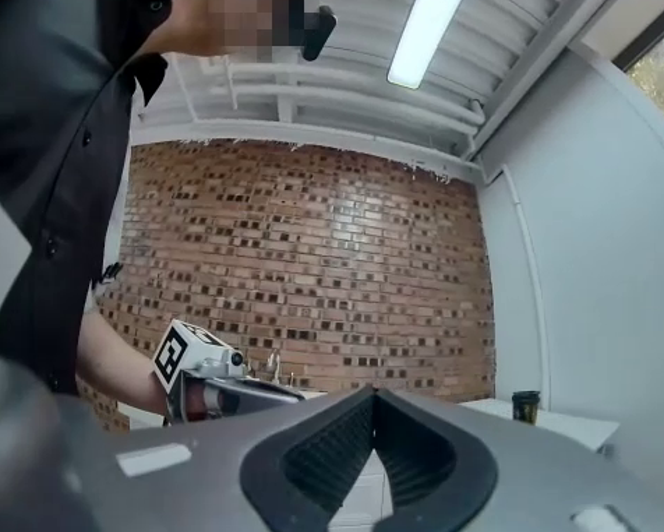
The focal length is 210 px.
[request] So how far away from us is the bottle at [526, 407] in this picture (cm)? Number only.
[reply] 36.0
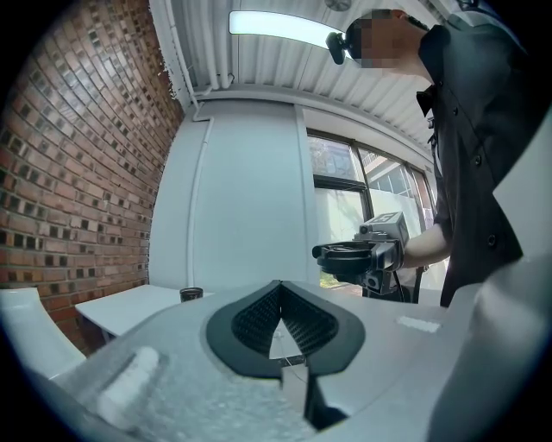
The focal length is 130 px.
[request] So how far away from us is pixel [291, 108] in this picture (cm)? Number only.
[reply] 126.5
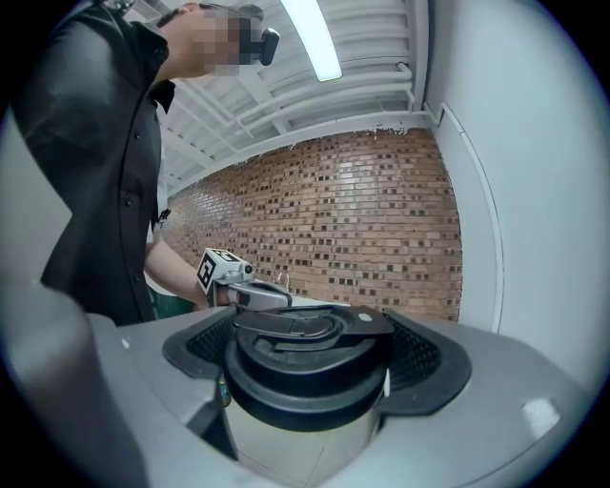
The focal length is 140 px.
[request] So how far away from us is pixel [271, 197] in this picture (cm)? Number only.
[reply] 143.3
